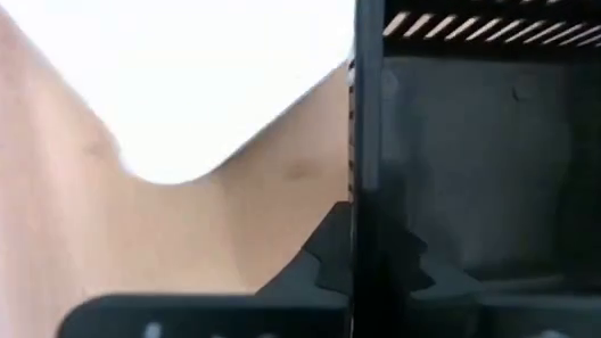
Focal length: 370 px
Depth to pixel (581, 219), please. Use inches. about 9in
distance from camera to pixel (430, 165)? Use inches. about 8in
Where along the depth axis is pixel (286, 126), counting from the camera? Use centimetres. about 25cm
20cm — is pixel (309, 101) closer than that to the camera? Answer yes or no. no
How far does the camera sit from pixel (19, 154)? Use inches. about 9in
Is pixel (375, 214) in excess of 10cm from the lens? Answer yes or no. no
